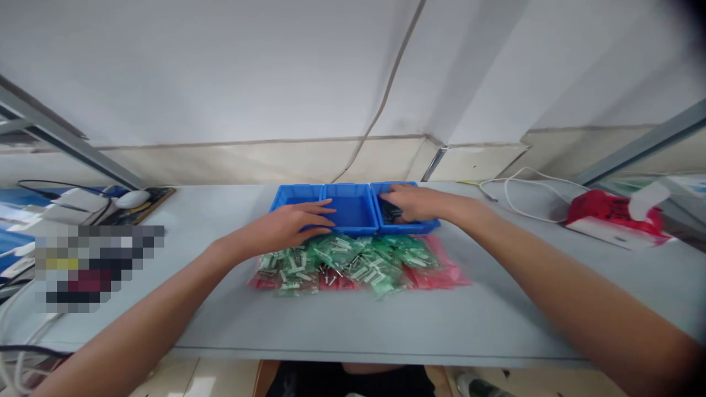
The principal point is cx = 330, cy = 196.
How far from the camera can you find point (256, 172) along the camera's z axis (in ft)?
1.727

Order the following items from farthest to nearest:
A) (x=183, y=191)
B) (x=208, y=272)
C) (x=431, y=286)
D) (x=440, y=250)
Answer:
(x=183, y=191) → (x=440, y=250) → (x=431, y=286) → (x=208, y=272)

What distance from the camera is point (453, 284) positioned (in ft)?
0.802

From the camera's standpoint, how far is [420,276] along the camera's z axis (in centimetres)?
23.8

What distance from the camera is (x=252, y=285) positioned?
10.23 inches

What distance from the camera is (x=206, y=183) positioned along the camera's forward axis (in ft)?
1.810

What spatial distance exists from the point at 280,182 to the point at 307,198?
0.185m

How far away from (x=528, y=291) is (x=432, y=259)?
0.098 m

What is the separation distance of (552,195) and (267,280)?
0.627 meters

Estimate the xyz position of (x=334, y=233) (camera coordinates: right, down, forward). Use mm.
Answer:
(7, 83, 296)

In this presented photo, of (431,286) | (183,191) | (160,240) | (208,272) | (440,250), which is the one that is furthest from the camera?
(183,191)

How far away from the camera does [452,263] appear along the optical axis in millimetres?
270

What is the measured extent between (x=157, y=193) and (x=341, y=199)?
47.1 cm

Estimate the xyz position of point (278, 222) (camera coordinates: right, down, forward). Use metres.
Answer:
(-0.064, 0.042, 0.216)

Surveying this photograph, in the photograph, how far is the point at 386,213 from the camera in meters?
0.361

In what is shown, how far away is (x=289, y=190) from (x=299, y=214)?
7.29 inches

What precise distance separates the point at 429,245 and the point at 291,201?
307 millimetres

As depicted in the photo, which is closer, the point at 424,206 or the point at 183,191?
the point at 424,206

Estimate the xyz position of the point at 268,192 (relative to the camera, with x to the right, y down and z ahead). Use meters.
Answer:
(-0.166, -0.015, 0.471)

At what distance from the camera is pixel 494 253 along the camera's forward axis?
209 millimetres

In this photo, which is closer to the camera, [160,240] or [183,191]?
[160,240]

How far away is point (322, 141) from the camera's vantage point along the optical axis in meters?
0.438

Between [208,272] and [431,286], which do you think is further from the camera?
[431,286]
